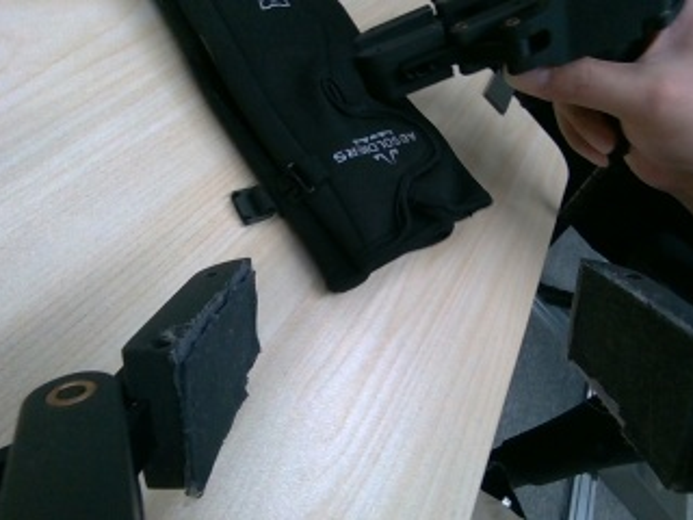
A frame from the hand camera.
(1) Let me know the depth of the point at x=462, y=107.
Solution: The point at x=462, y=107 sits about 29.6 cm away.
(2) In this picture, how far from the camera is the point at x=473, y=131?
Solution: Estimated at 29.2 cm.
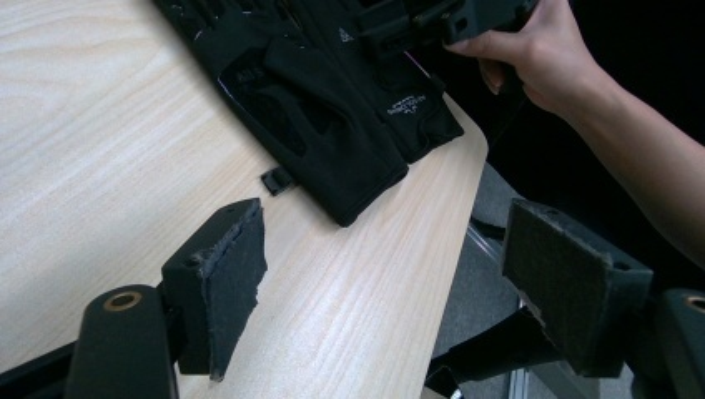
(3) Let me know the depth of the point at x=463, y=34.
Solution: The point at x=463, y=34 sits about 24.8 cm away.
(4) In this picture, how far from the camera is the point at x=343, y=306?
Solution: Estimated at 19.1 cm.
